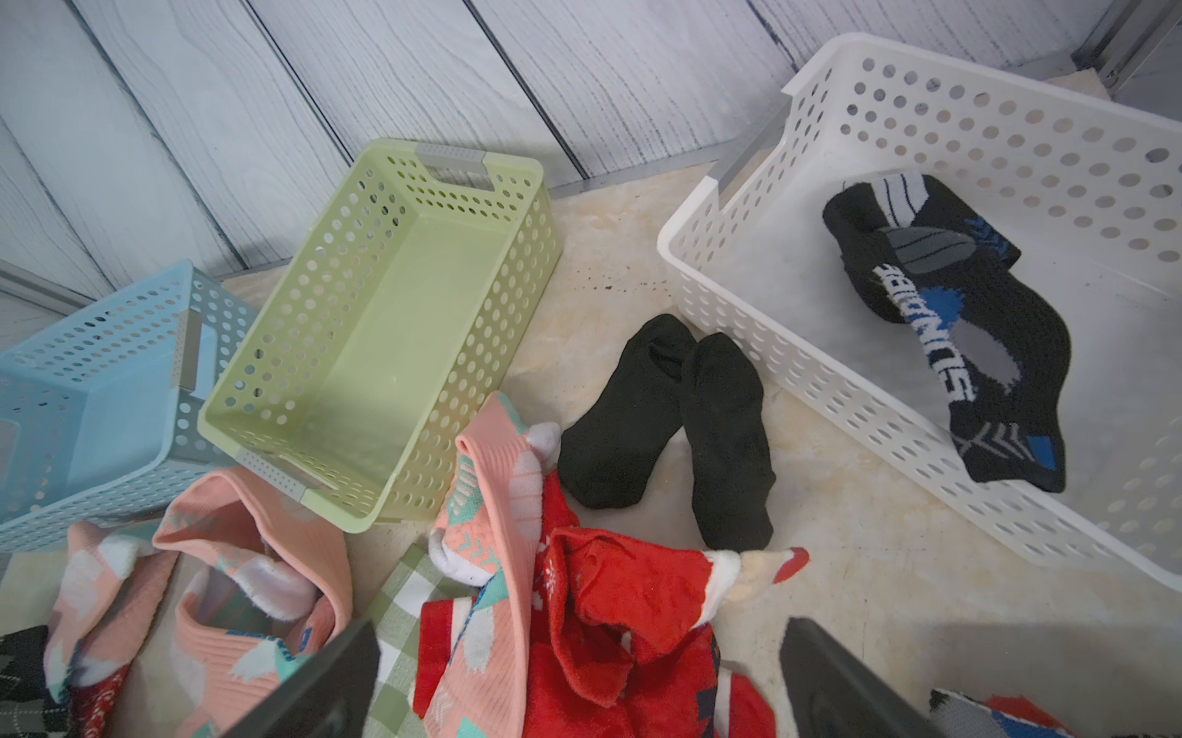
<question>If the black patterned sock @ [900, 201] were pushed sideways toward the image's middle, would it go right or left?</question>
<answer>Left.</answer>
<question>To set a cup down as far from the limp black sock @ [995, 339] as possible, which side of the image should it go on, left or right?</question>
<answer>Left.</answer>
